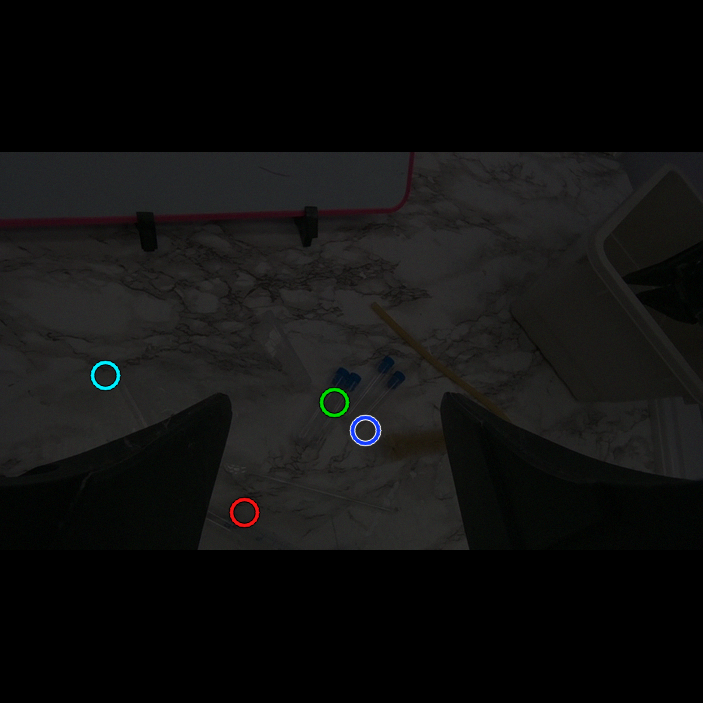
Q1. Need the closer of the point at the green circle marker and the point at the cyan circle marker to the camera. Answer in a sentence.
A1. Between the point at the green circle marker and the point at the cyan circle marker, the lens is nearest to the point at the cyan circle marker.

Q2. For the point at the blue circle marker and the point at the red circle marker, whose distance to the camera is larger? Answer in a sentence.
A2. Of the pair the point at the blue circle marker and the point at the red circle marker, the one farther out is the point at the blue circle marker.

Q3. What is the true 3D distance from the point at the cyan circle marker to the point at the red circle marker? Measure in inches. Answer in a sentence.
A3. The distance of the point at the cyan circle marker from the point at the red circle marker is about 6.2 inches.

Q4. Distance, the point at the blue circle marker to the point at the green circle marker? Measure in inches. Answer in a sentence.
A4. The actual distance between the point at the blue circle marker and the point at the green circle marker is close to 1.7 inches.

